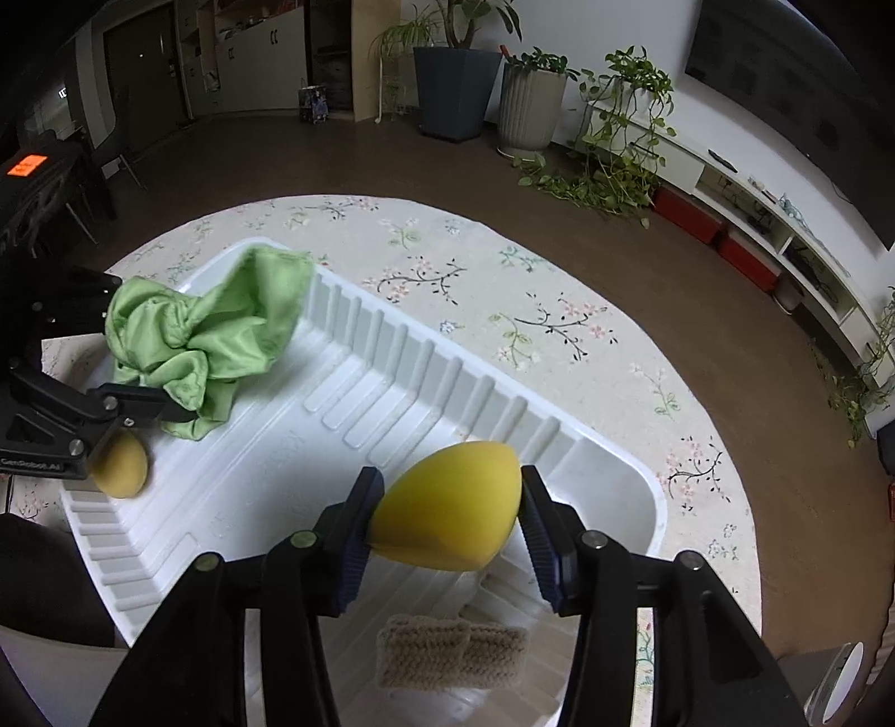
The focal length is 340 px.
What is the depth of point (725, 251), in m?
1.108
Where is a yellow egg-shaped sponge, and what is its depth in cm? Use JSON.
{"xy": [448, 513], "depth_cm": 8.8}
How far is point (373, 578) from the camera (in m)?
0.119
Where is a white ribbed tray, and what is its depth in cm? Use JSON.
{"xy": [364, 385], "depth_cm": 16.2}
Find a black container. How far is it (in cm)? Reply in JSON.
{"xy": [464, 104], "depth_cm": 122.7}
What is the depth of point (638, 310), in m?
0.873
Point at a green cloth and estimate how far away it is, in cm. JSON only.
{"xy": [191, 347], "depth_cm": 11.2}
